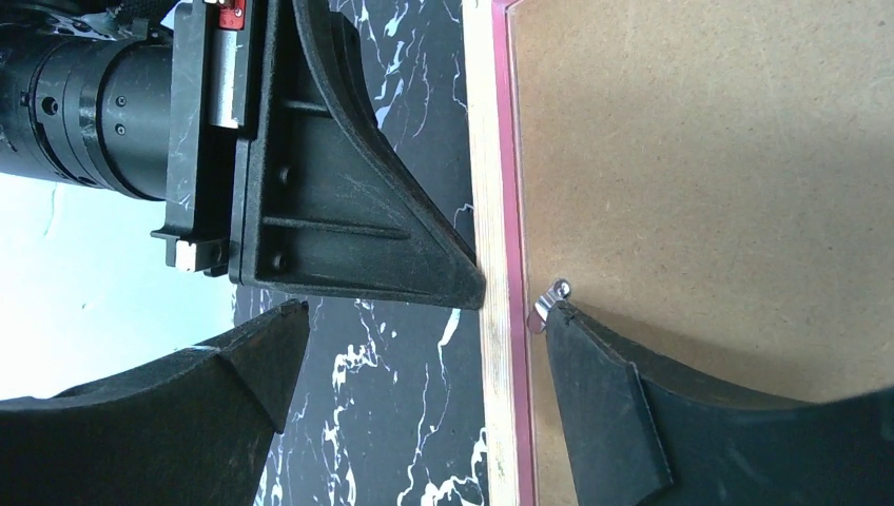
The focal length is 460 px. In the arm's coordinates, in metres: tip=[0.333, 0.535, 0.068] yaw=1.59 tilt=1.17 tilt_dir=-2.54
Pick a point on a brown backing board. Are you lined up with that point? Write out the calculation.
Brown backing board: pixel (705, 108)
Spot straight below the gripper: (501, 304)
Offset right in the picture ≈ 0.072 m
Offset up in the picture ≈ 0.056 m
Picture right, in the arm's axes = (cos(yaw), sin(yaw)) = (cos(1.59), sin(1.59)) = (-0.019, 1.000)
Picture up, in the arm's axes = (-sin(yaw), cos(yaw)) = (-1.000, -0.019)
Move = offset right × picture right + offset up × picture up = 0.072 × (-0.019, 1.000) + 0.056 × (-1.000, -0.019) = (-0.057, 0.071) m
New position = tip + move = (0.333, 0.535) + (-0.057, 0.071) = (0.276, 0.606) m
Length of the move = √((-0.057)² + 0.071²) = 0.091 m
Lined up (within 0.02 m)? 0.091 ≥ 0.02, so no
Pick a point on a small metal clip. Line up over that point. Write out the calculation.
Small metal clip: pixel (557, 294)
Spot straight below the gripper: (501, 304)
Offset right in the picture ≈ 0.025 m
Offset up in the picture ≈ 0.005 m
Picture right, in the arm's axes = (cos(yaw), sin(yaw)) = (cos(1.59), sin(1.59)) = (-0.019, 1.000)
Picture up, in the arm's axes = (-sin(yaw), cos(yaw)) = (-1.000, -0.019)
Move = offset right × picture right + offset up × picture up = 0.025 × (-0.019, 1.000) + 0.005 × (-1.000, -0.019) = (-0.005, 0.025) m
New position = tip + move = (0.333, 0.535) + (-0.005, 0.025) = (0.328, 0.560) m
Length of the move = √((-0.005)² + 0.025²) = 0.025 m
Lined up to begin with (within 0.02 m)? 0.025 ≥ 0.02, so no
